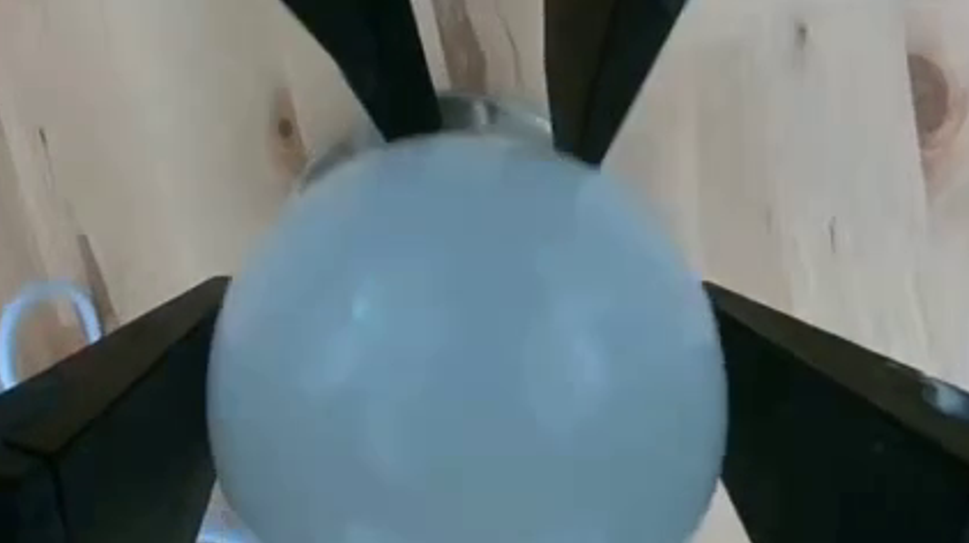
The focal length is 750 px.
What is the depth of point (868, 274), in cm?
22.2
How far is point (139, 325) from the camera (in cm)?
8.6
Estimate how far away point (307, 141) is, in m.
0.222
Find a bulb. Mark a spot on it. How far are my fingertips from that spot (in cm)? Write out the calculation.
Where the fingertips would meet: pixel (469, 302), depth: about 10.9 cm
Bulb: pixel (468, 380), depth: about 7.4 cm
Ahead = object depth - fingertip depth = 7.4 - 10.9 = -3.5 cm
Right of the fingertips: about -0.4 cm
Down from the fingertips: about 0.2 cm
Straight-line distance = sqrt(ahead^2 + right^2 + down^2) = sqrt((-3.5)^2 + (-0.4)^2 + 0.2^2) = 3.5 cm
